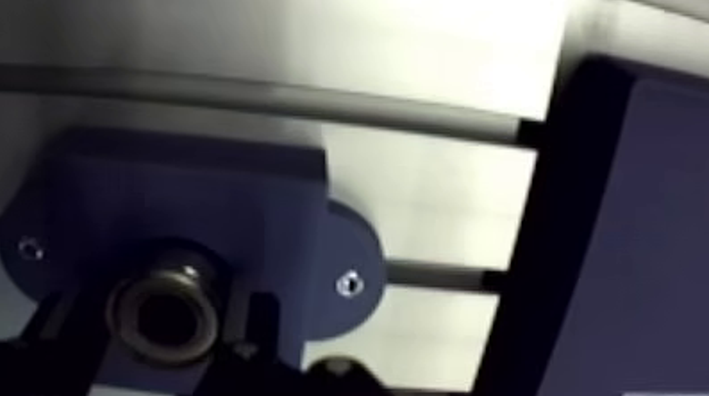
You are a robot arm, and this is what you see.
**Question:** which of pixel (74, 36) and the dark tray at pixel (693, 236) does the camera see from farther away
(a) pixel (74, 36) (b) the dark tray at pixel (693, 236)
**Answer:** (b) the dark tray at pixel (693, 236)

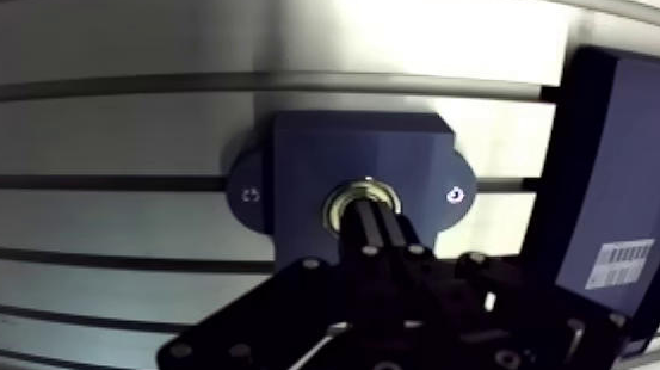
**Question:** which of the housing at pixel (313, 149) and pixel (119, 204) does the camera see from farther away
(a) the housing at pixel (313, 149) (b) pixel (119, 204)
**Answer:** (b) pixel (119, 204)

